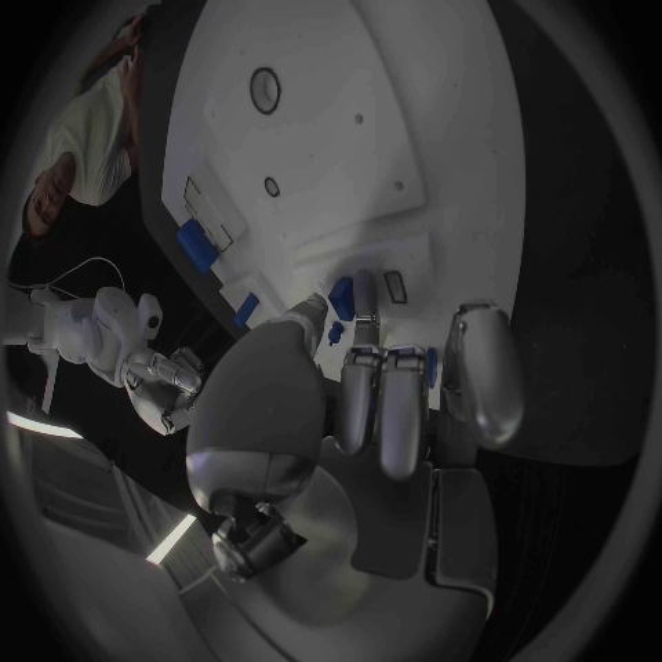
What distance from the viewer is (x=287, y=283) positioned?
199 millimetres

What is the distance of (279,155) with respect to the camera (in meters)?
0.089

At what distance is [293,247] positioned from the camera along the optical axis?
14.1 centimetres

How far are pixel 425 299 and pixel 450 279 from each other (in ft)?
0.065

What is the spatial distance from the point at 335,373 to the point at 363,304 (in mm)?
210

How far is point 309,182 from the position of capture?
0.314 ft

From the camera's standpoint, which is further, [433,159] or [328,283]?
[328,283]

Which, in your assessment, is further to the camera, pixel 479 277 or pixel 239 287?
pixel 239 287

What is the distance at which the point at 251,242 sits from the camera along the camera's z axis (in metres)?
0.177

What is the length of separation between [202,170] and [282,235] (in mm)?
98

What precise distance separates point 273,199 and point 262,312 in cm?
16.4

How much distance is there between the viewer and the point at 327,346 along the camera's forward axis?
0.260 m

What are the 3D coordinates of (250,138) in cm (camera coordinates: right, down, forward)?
(-5.3, -9.8, 8.6)

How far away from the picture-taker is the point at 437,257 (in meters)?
0.098

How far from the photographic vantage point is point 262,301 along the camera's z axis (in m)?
0.232

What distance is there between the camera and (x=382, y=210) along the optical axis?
8.8 cm

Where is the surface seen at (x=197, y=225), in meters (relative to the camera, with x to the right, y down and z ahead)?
(-0.179, -0.112, 0.191)

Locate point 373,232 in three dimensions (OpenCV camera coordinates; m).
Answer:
(0.025, -0.050, 0.109)

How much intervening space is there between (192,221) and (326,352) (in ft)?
0.792

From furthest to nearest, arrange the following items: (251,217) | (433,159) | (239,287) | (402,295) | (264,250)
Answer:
(239,287), (264,250), (251,217), (402,295), (433,159)

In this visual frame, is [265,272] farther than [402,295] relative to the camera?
Yes

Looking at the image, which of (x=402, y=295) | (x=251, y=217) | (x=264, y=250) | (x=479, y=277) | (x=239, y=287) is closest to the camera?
(x=479, y=277)
